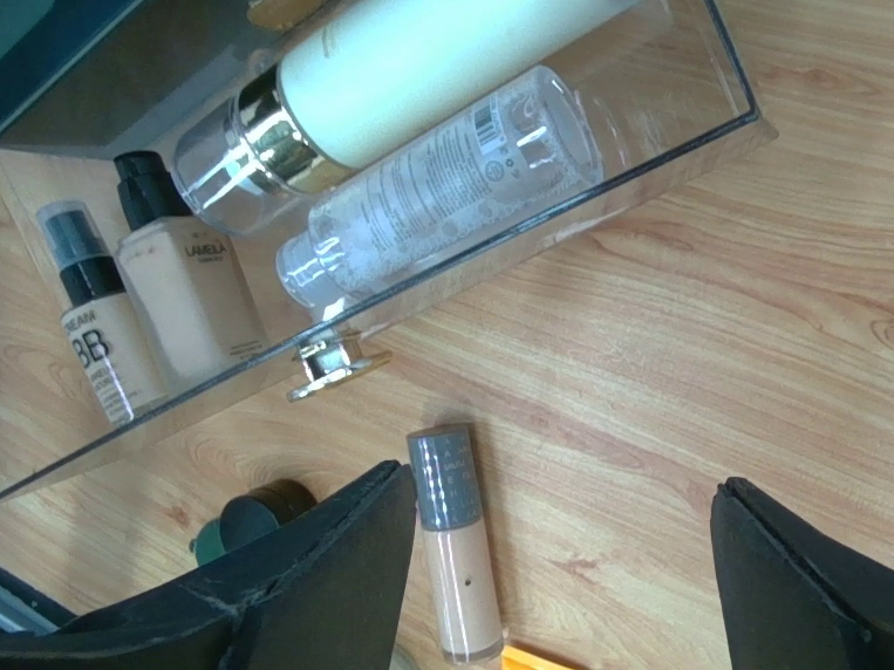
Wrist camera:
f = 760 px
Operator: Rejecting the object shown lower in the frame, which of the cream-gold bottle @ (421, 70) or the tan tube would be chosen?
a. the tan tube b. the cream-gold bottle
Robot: b. the cream-gold bottle
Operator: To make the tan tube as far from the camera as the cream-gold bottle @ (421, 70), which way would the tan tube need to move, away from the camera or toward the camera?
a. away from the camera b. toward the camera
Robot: b. toward the camera
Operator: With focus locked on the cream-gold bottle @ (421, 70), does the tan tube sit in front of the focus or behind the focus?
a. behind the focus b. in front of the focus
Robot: a. behind the focus
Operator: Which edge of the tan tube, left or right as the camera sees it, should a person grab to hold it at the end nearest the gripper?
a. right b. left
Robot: a. right
